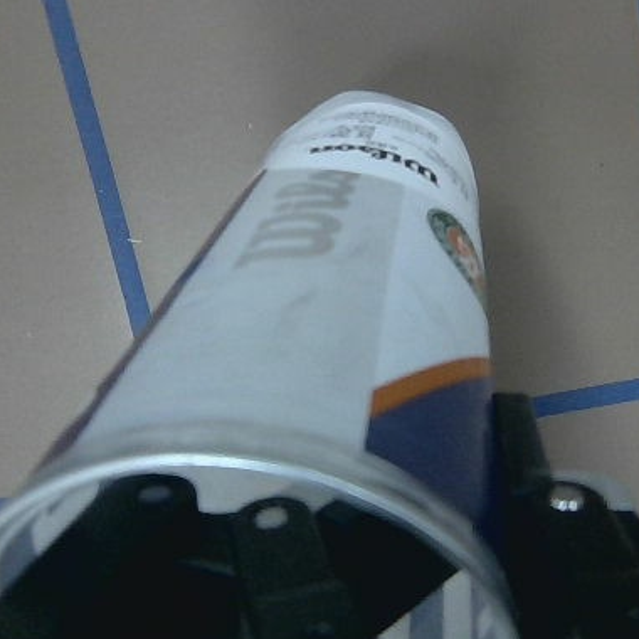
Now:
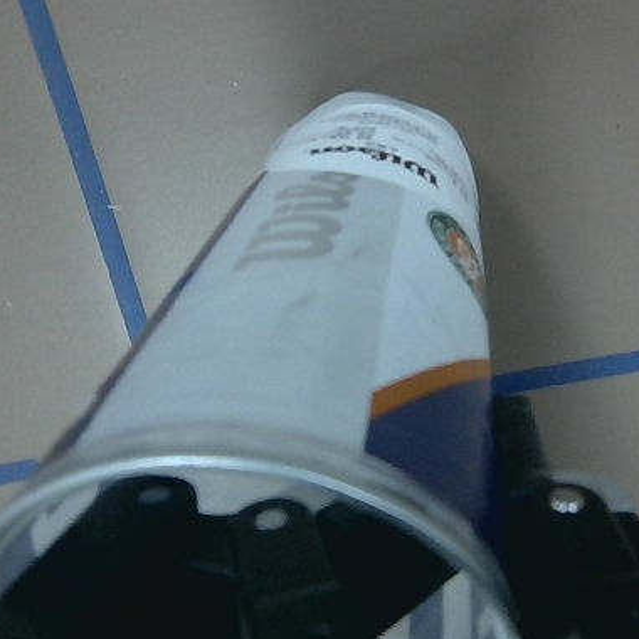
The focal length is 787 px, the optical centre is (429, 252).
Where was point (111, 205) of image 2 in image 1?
[131, 239]
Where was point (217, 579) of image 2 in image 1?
on the gripper
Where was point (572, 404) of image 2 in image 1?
[566, 433]
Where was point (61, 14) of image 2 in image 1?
[93, 63]
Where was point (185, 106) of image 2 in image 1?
[204, 147]
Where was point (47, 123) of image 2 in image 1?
[75, 162]
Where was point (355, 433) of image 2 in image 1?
moved
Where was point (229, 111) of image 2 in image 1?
[244, 152]
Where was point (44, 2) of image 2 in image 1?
[79, 52]
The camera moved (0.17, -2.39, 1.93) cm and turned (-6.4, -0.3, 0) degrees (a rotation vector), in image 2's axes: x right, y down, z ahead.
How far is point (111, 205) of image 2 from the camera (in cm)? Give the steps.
In image 1: (131, 239)
Lens distortion: small
Without the rotation = (131, 239) rotated by (6.4, 0.3, 0) degrees = (133, 151)
Disparity in y = 151 - 205 = -54 px
Pixels from centre = 151 - 252 = -101 px
Depth = (focal length * move down - pixels from centre * move ahead) / disparity = (787 * (-2.39) - (-101) * 1.93) / (-54) = (-1880.93 - (-194.93)) / (-54) = -1686 / (-54) = 31.2 cm
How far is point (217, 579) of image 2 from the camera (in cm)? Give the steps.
In image 1: it moves with the camera, so can't triangulate
Depth by eye ≈ 10.1 cm
